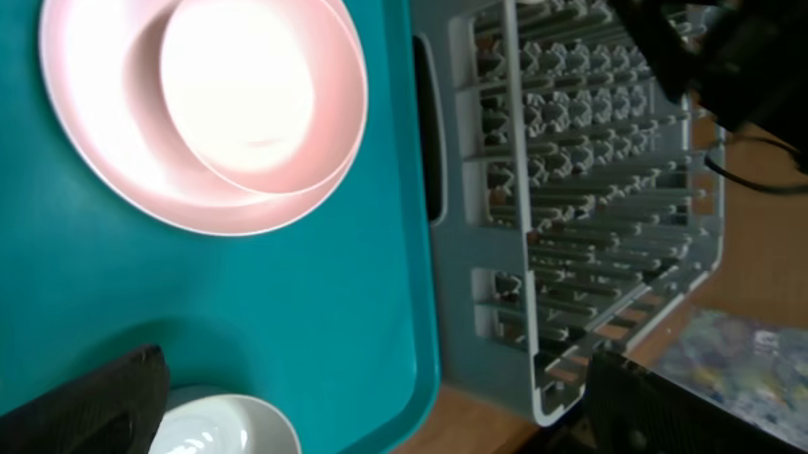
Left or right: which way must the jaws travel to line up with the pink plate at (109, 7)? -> left
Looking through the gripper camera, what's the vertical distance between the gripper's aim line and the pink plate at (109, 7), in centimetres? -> 6.9 cm up
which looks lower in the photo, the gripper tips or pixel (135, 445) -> pixel (135, 445)
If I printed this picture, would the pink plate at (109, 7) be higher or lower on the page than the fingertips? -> higher
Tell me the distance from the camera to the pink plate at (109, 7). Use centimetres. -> 22.7 cm
